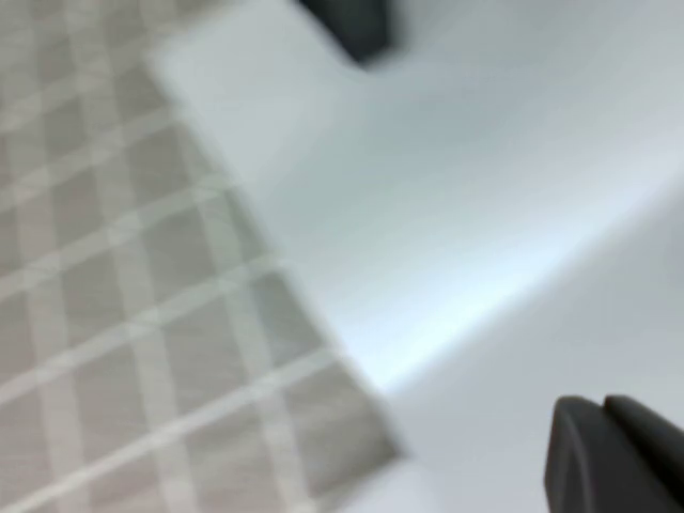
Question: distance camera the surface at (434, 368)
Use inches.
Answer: 8.5 inches

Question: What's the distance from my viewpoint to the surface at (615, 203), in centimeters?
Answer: 21.2 centimeters

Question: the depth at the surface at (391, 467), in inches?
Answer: 8.0 inches

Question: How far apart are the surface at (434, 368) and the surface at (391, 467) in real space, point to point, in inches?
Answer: 1.4 inches

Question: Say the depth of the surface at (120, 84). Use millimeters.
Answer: 298 millimeters

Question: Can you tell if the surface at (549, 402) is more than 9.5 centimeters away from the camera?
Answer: Yes

